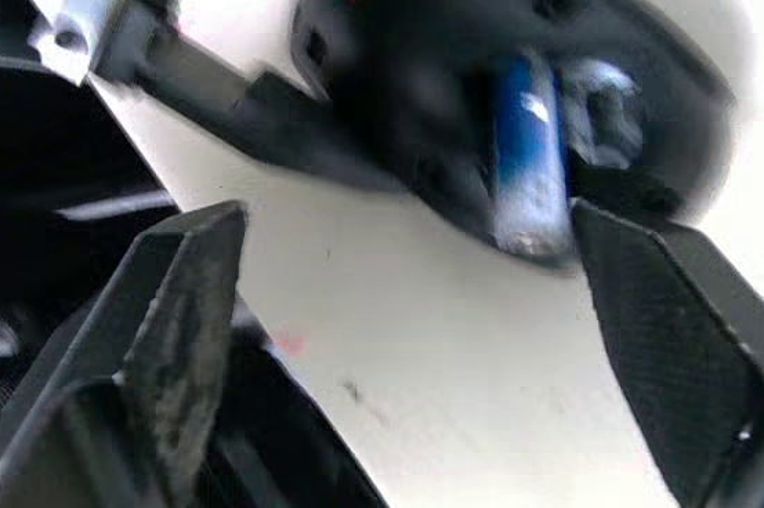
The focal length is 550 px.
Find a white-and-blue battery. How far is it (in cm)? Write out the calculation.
Position in the image: (531, 209)
Edge pixels: (492, 160), (562, 153)
Size in the image = √((562 - 492)² + (160 - 153)²) = 70 px
True size ≈ 1.2 cm
Depth = focal length × true size / size in the image = 550 × 1.2 / 70 = 9.4 cm
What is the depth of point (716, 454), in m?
0.063
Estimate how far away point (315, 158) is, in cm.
12.1
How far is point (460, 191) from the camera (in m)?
0.117
